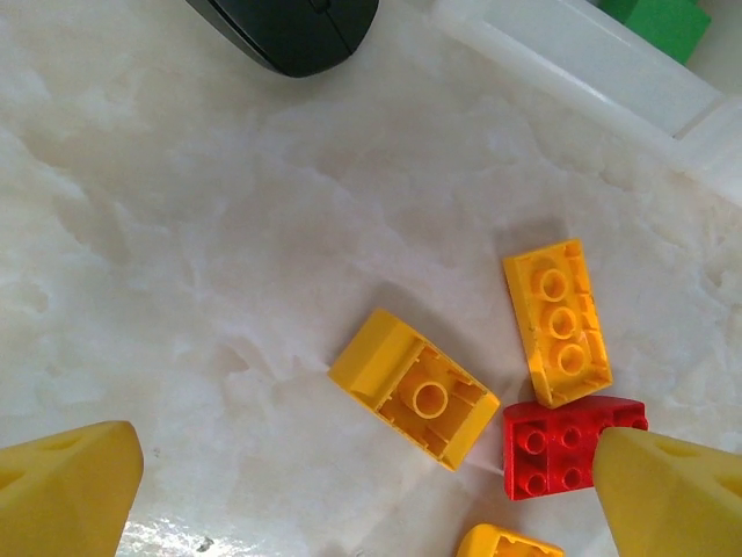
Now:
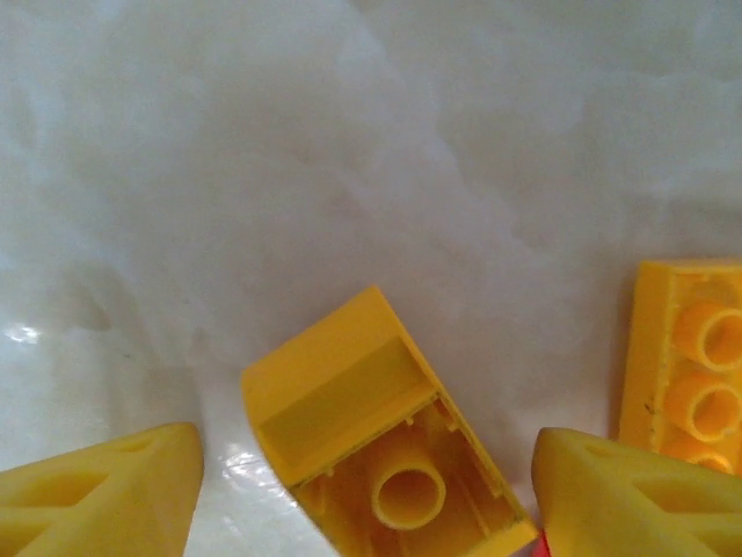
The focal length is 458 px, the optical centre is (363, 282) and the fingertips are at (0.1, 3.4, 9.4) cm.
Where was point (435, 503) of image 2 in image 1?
[443, 398]
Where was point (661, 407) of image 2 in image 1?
[536, 327]
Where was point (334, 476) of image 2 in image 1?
[392, 399]
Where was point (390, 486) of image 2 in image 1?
[419, 397]
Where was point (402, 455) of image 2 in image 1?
[420, 380]
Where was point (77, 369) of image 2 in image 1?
[235, 396]
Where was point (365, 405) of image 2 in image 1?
[396, 360]
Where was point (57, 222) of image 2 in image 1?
[211, 319]
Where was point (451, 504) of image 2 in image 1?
[451, 399]
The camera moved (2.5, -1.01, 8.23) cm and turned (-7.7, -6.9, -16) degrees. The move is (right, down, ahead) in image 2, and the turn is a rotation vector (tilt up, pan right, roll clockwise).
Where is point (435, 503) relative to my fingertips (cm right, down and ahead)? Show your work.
Match in image 1: (443, 398)
Lens distortion: small
With the camera's turn undone = (443, 398) rotated by (7.7, 6.9, 16) degrees = (471, 362)
Disparity in y = 362 - 503 = -141 px
Pixels from centre = 362 - 282 = 80 px
Depth = (focal length · move down - pixels from centre · move ahead) / disparity = (458 · (-1.01) - 80 · 8.23) / (-141) = (-462.58 - 658.4) / (-141) = -1120.98 / (-141) = 8.0 cm
Right of the camera = (x - centre x) · depth / focal length = (435 - 363) · 8.0 / 458 = 1.3 cm
Down from the camera = (y - centre y) · depth / focal length = (503 - 282) · 8.0 / 458 = 3.9 cm
From the fingertips = (right, down, depth) - fingertips = (1.3, 3.9, 8.0) - (0.1, 3.4, 9.4) = (1.2, 0.5, -1.4) cm
Would the fingertips close on that exact spot? yes
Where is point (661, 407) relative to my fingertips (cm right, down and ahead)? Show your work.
Match in image 1: (536, 327)
Lens distortion: small
With the camera's turn undone = (536, 327) rotated by (7.7, 6.9, 16) degrees = (588, 322)
Disparity in y = 322 - 407 = -85 px
Pixels from centre = 322 - 282 = 40 px
Depth = (focal length · move down - pixels from centre · move ahead) / disparity = (458 · (-1.01) - 40 · 8.23) / (-85) = (-462.58 - 329.2) / (-85) = -791.78 / (-85) = 9.3 cm
Right of the camera = (x - centre x) · depth / focal length = (661 - 363) · 9.3 / 458 = 6.1 cm
Down from the camera = (y - centre y) · depth / focal length = (407 - 282) · 9.3 / 458 = 2.5 cm
From the fingertips = (right, down, depth) - fingertips = (6.1, 2.5, 9.3) - (0.1, 3.4, 9.4) = (6.0, -0.9, -0.1) cm
Would the fingertips close on that exact spot? no
